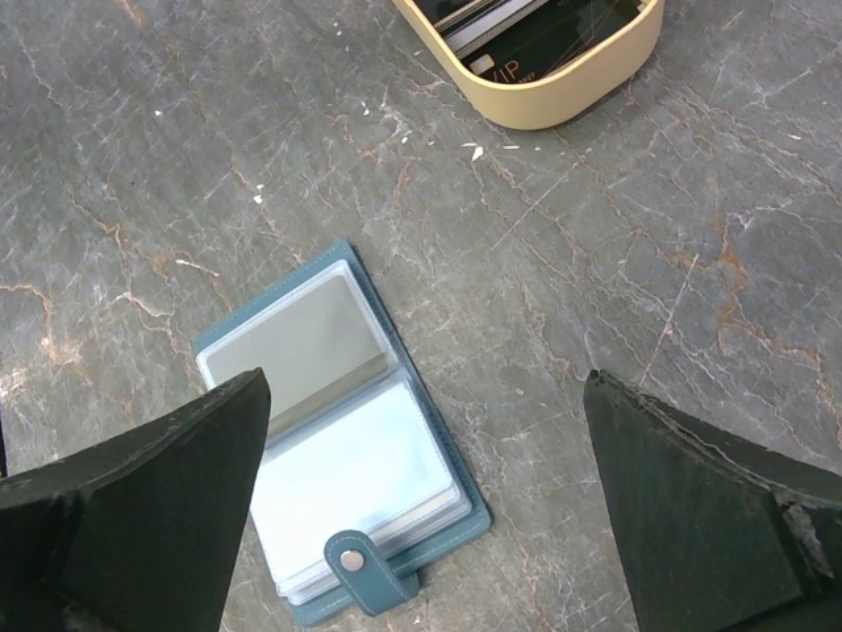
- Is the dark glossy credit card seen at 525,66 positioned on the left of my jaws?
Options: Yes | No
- No
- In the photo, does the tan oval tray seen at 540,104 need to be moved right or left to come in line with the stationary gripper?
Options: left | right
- left
